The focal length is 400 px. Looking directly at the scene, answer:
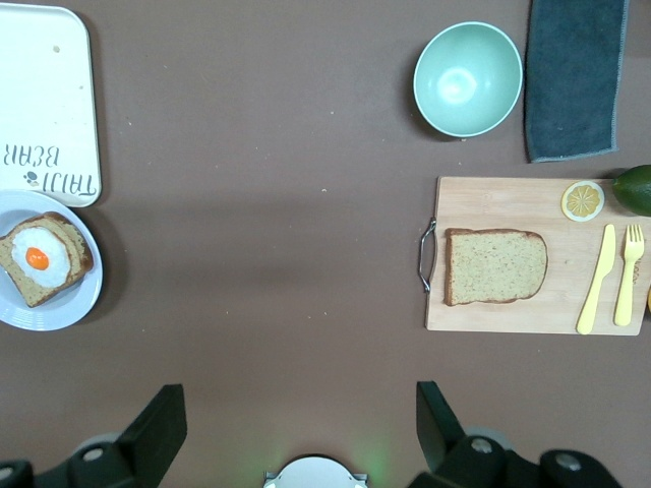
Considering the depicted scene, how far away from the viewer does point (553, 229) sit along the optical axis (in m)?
0.570

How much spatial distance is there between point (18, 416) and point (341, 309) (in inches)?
23.69

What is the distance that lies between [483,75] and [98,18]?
1.708ft

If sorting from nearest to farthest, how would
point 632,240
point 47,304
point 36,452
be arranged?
point 632,240, point 47,304, point 36,452

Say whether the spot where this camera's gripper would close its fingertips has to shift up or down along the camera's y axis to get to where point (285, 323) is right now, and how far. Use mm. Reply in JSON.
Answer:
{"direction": "down", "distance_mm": 65}

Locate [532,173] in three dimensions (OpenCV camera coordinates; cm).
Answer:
(29.4, -10.4, 56.2)

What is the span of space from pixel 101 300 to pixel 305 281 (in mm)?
331

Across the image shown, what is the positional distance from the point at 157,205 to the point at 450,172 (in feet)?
1.420

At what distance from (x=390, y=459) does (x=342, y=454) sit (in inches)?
3.32

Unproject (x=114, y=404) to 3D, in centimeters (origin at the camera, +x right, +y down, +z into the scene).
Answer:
(-36.9, 27.4, 67.4)

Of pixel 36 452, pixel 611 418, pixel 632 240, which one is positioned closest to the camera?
pixel 632 240

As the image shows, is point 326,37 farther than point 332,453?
No

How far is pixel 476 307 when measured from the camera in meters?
0.604

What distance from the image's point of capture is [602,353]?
2.049 ft

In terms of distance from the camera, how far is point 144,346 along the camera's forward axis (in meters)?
0.644

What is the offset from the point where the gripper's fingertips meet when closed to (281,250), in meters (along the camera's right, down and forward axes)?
(-0.060, -0.052, 0.434)

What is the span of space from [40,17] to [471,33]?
56.6 centimetres

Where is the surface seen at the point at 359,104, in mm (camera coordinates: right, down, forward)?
(44, -196, 543)

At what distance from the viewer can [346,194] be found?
57.4cm

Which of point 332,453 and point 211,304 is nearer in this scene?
point 211,304

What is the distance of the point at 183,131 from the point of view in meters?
0.558

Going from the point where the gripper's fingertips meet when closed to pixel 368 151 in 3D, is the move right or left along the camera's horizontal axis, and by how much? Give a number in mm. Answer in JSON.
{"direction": "right", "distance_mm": 69}

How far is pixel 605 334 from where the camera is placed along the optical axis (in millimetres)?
616

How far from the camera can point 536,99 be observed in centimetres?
53.2

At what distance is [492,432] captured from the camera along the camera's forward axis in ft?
2.185

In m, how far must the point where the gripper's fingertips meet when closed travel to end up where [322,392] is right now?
0.528

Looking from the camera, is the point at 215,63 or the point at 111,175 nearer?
the point at 215,63
